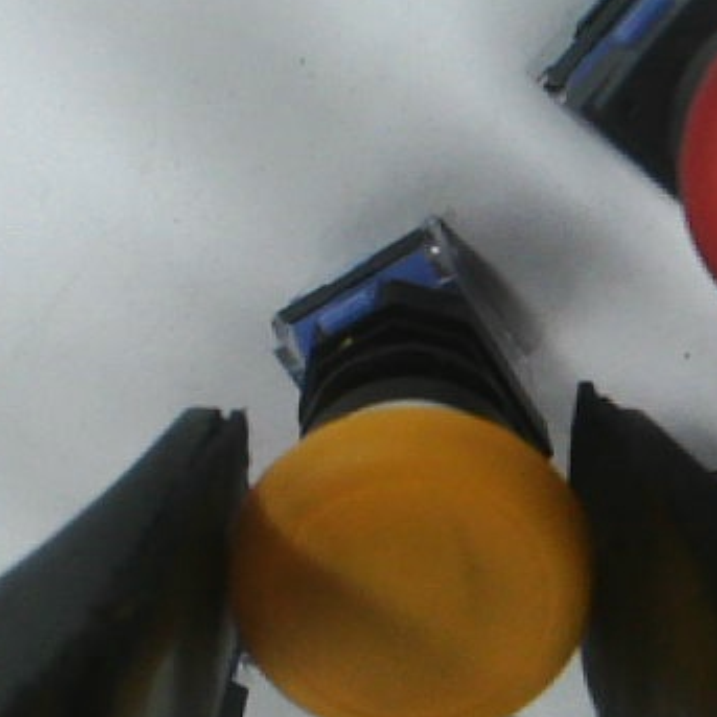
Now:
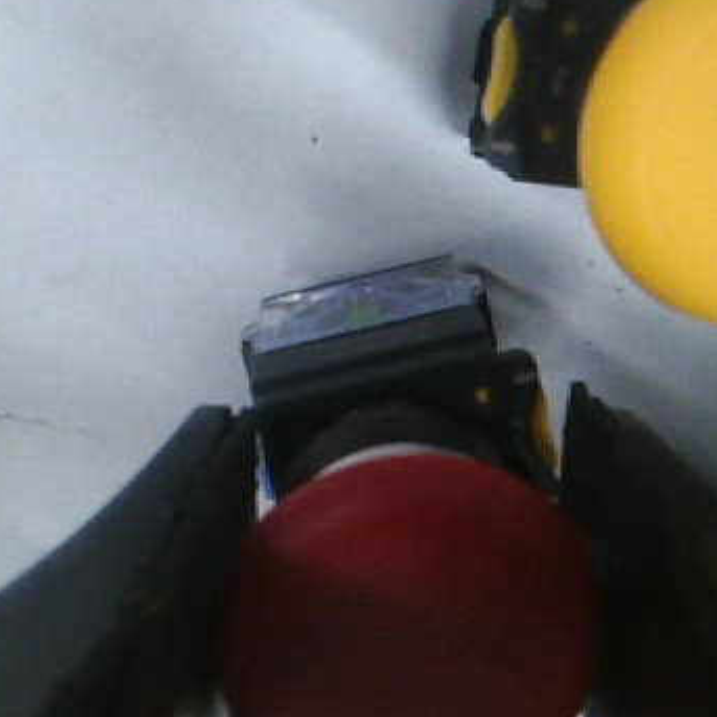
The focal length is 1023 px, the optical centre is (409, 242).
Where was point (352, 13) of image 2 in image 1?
out of view
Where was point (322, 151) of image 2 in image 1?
[693, 367]
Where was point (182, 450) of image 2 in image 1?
on the gripper
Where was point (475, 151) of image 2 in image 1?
out of view
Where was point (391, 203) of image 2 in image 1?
out of view
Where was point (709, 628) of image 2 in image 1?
on the gripper
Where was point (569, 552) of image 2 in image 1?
on the gripper
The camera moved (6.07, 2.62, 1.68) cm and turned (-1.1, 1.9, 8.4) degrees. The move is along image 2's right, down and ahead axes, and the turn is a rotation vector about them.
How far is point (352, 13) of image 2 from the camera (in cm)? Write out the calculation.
Same point in image 1: out of view, so can't triangulate
Estimated depth ≈ 16.1 cm
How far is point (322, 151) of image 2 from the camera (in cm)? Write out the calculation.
Same point in image 1: (693, 367)
Lens distortion: small
Corrected for the turn = (693, 367) rotated by (1.1, -1.9, -8.4) degrees = (670, 306)
Disparity in x = 670 − 322 = 348 px
Pixels from centre = 670 − 409 = 261 px
Depth = (focal length × move right − pixels from centre × move ahead) / disparity = (1023 × 6.07 − 261 × 1.68) / 348 = (6209.61 − 438.48) / 348 = 5771.13 / 348 = 16.6 cm
